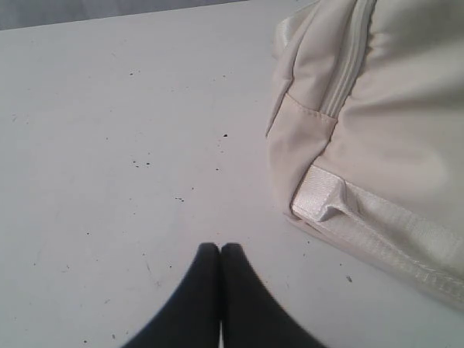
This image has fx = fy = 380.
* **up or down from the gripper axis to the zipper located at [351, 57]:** up
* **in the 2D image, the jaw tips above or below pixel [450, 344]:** above
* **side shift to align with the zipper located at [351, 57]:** right by 87 mm
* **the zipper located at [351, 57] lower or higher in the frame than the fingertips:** higher
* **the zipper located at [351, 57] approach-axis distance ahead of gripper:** 158 mm
